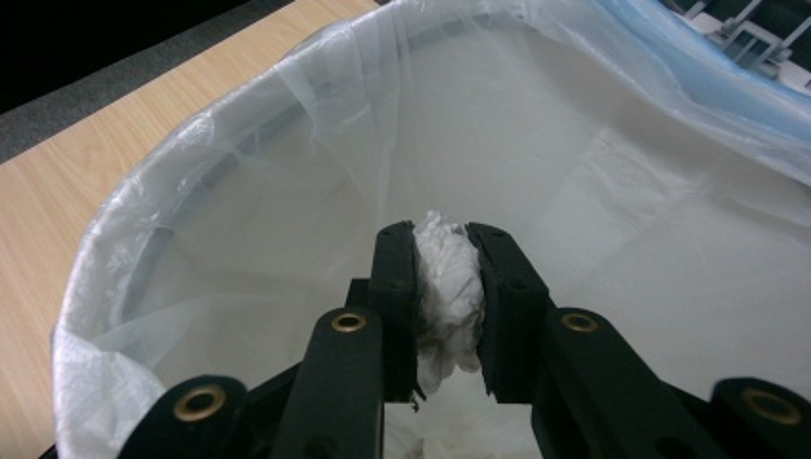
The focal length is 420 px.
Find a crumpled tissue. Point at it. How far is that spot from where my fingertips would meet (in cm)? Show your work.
Where the fingertips would meet: pixel (437, 253), depth ≈ 11.2 cm
Crumpled tissue: pixel (444, 278), depth ≈ 9.1 cm
Forward = object depth - fingertip depth = 9.1 - 11.2 = -2.1 cm
Right of the fingertips ≈ 0.0 cm
Down from the fingertips ≈ 0.4 cm
Straight-line distance = sqrt(forward^2 + right^2 + down^2) = sqrt((-2.1)^2 + 0.0^2 + 0.4^2) = 2.1 cm
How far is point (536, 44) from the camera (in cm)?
15.7
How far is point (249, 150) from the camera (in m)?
0.130
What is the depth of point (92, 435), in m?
0.085
